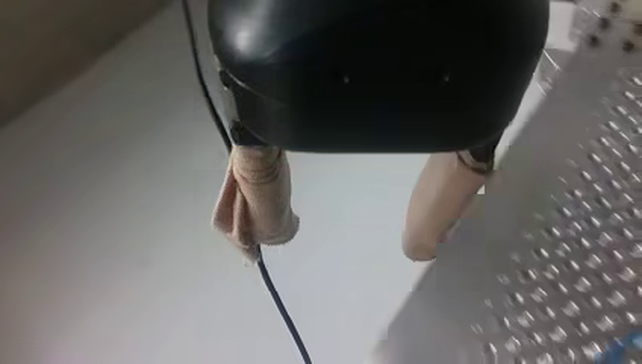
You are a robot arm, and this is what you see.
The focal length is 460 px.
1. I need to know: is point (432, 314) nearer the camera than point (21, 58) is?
Yes.
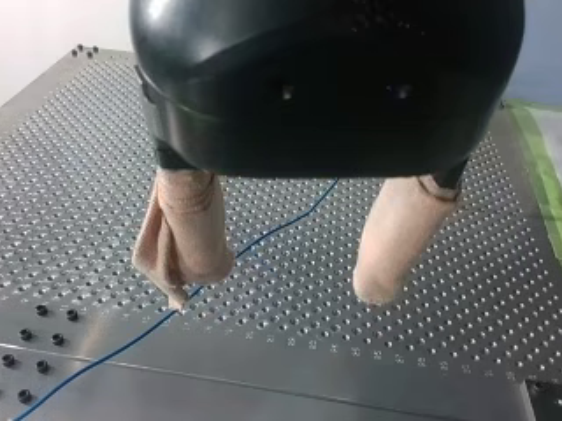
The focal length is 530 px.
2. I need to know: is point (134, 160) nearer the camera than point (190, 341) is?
No.
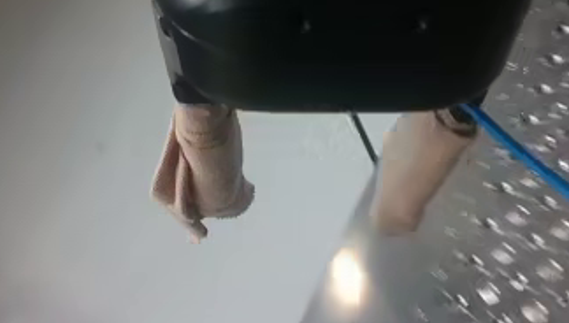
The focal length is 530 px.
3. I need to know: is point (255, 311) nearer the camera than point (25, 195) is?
Yes.
